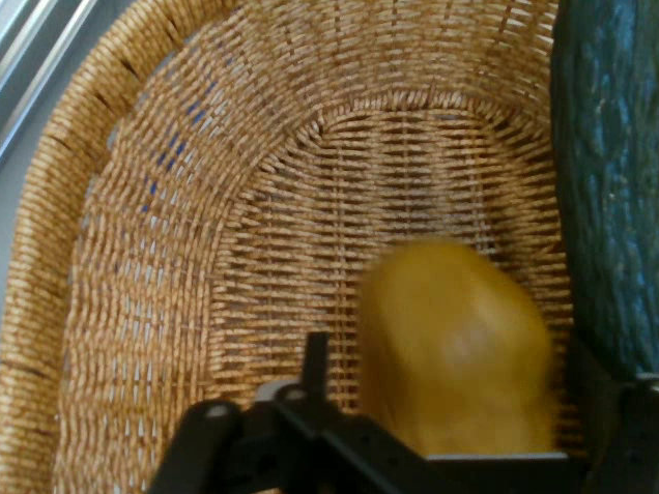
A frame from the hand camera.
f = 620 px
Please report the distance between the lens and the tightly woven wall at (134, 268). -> Around 0.229 m.
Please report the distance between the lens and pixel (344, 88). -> Around 0.266 m.
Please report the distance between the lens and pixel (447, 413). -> Around 0.180 m.
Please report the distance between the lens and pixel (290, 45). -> Around 0.251 m.
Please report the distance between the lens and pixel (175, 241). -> Around 0.243 m.
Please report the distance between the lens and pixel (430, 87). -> Around 0.267 m.
